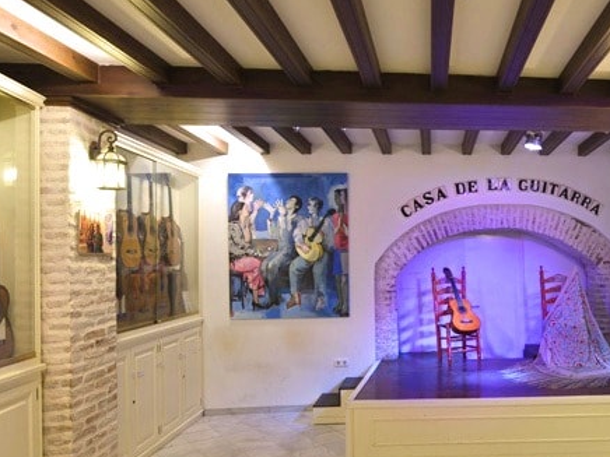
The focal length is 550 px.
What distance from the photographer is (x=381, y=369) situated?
6.19 metres

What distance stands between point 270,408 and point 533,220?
3951mm

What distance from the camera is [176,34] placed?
3187 mm

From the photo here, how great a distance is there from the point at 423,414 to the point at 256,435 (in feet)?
6.74

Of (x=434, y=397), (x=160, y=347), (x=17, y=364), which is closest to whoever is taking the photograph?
(x=17, y=364)

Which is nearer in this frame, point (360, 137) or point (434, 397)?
point (434, 397)

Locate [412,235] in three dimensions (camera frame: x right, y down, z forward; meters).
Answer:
(1.37, 0.08, 6.75)

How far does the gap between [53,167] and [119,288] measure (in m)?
1.47

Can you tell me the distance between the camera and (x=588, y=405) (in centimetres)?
440

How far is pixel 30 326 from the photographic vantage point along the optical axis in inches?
164

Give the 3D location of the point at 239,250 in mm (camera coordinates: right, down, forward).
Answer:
(-676, 247, 7013)

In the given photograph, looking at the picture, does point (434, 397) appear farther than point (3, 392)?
Yes

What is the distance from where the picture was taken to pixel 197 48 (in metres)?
3.40

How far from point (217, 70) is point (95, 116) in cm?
118

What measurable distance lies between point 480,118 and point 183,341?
412 cm

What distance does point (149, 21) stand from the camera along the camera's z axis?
3112 millimetres

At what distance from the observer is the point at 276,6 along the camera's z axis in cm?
301

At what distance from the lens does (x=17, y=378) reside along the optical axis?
3912 mm

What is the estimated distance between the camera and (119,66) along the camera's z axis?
419 cm

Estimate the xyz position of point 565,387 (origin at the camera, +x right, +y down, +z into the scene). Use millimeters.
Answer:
(2432, 1493, 4774)

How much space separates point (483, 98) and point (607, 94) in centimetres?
98

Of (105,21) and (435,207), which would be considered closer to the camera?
(105,21)

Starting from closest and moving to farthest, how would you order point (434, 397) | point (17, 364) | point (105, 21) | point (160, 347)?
point (105, 21) < point (17, 364) < point (434, 397) < point (160, 347)
